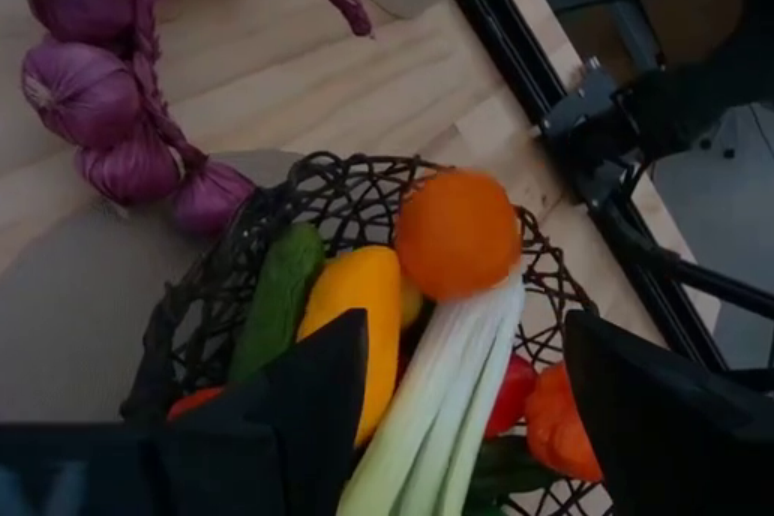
[request] In the camera image, is the orange pepper seen at (x=560, y=443) up or down from the cucumber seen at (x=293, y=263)? Answer in JSON.
[reply] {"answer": "down"}
[request] So, is the orange pepper seen at (x=560, y=443) currently left of my fingers? Answer in JSON.
[reply] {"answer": false}
[request] If you had to move the red pepper seen at (x=516, y=390) by hand to line it up with the gripper, which sideways direction in the image would you move it? Answer in JSON.
[reply] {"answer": "left"}
[request] which way does the cucumber need to move to get to the orange pepper seen at (x=560, y=443)? left or right? Answer in JSON.
[reply] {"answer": "right"}
